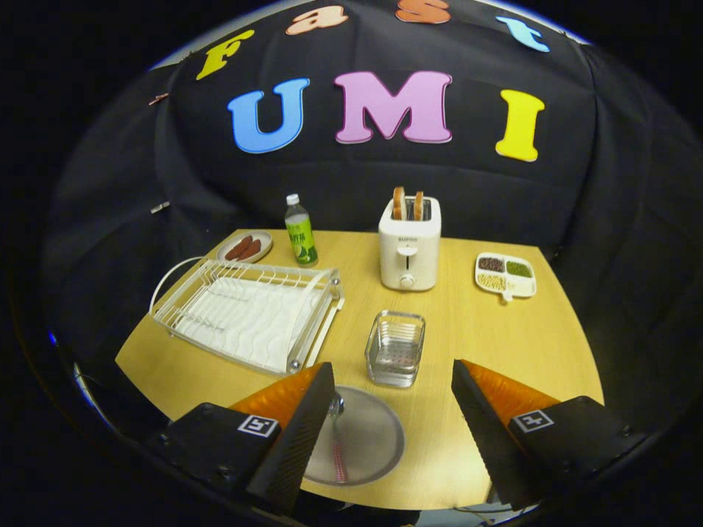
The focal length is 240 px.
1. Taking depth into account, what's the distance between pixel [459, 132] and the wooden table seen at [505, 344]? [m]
about 0.642 m
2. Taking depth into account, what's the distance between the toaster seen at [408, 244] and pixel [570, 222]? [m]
about 0.748 m
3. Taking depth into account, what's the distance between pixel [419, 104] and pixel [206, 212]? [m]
about 0.960 m
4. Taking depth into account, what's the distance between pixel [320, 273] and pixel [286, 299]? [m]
about 0.120 m
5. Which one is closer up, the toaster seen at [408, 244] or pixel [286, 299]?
the toaster seen at [408, 244]
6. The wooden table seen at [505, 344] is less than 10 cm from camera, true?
no
